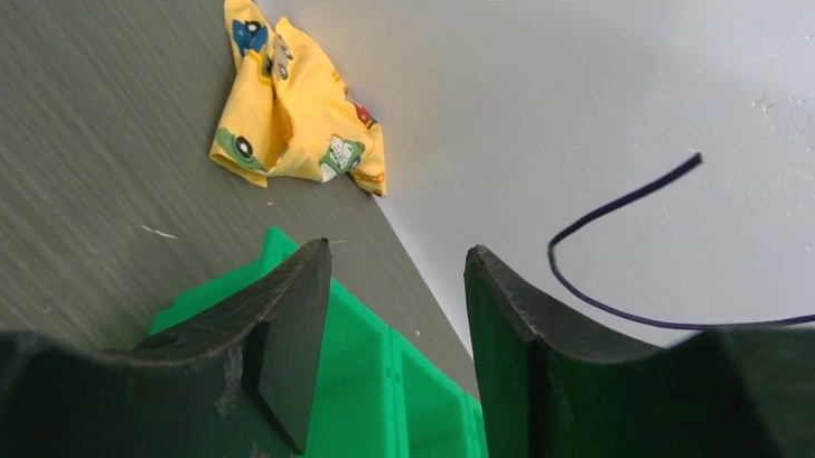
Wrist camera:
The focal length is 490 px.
**Which direction and how far sideways to align the fingertips with the yellow printed cloth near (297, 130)?**
About 0.085 m to the left, I think.

**Would the hand remain short of the yellow printed cloth following a 0.5 m forward move along its axis? Yes or no?**
No

